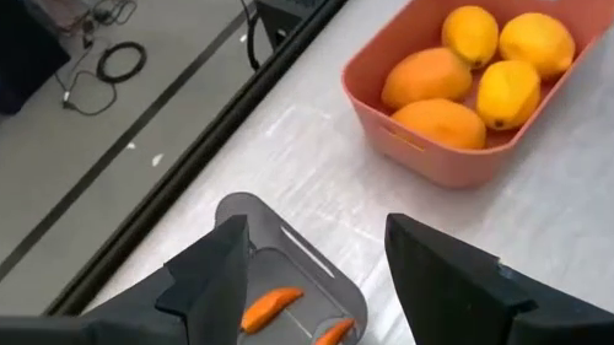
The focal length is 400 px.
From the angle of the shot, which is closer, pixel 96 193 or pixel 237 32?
pixel 96 193

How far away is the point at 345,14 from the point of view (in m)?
0.504

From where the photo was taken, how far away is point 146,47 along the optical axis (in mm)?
2038

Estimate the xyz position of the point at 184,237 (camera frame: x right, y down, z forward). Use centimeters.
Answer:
(-12.0, 6.4, 38.3)

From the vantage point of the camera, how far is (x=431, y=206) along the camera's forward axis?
0.348 meters

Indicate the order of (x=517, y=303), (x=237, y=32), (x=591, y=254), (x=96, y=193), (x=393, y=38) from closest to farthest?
(x=517, y=303) < (x=591, y=254) < (x=393, y=38) < (x=96, y=193) < (x=237, y=32)

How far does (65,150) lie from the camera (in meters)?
1.755

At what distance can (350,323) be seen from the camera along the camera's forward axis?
0.299 m

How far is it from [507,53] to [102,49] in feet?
7.466

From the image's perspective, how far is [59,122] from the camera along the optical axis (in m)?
1.876

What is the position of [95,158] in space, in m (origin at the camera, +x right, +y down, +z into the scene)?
(-0.932, -0.060, 1.680)

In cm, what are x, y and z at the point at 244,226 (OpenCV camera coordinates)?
(-1.6, 1.3, 9.8)

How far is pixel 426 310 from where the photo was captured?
85 mm

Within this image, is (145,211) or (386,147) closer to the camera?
(386,147)

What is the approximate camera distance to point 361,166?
384mm

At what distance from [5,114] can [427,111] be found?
2.409 metres

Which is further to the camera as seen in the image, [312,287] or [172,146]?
[172,146]

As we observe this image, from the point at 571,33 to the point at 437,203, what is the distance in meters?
0.191

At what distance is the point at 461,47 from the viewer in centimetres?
38.0

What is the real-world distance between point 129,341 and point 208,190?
0.374 meters

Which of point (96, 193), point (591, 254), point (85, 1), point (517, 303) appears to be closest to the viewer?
point (517, 303)

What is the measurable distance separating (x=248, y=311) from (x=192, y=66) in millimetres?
1742

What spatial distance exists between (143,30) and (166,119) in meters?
0.770
